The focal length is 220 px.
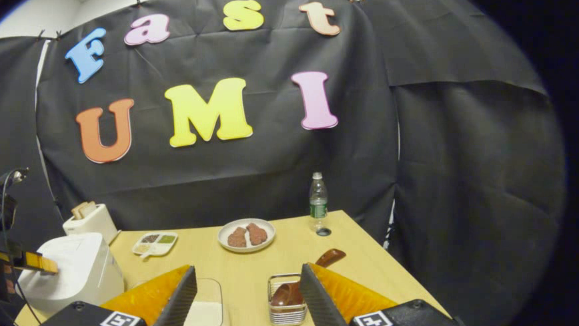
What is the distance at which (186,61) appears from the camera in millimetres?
780

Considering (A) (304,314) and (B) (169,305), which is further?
(A) (304,314)

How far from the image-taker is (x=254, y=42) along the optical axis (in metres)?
0.854

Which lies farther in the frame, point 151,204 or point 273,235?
point 151,204

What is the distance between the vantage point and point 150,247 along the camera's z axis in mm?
566

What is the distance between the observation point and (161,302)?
70mm

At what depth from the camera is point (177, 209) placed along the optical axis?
2.635 feet

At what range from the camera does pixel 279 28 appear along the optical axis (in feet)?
2.873

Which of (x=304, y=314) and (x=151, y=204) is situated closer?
(x=304, y=314)

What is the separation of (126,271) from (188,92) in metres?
0.816

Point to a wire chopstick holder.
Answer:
(287,301)

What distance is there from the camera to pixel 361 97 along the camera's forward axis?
99.3 centimetres

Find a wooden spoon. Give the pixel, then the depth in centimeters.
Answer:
[328,257], 54.7 centimeters

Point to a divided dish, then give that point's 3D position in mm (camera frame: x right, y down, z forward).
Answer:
(155, 243), at (-462, 316, 593)

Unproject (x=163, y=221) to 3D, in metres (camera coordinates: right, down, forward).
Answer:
(-0.542, 0.284, 0.786)

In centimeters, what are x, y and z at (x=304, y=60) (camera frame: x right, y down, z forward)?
(9.6, -55.3, 92.2)

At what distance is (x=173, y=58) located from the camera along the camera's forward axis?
0.759 metres

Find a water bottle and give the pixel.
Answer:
(318, 201)

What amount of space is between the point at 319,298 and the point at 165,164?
0.871m

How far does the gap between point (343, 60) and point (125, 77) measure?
1.026 m

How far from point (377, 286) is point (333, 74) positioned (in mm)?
960
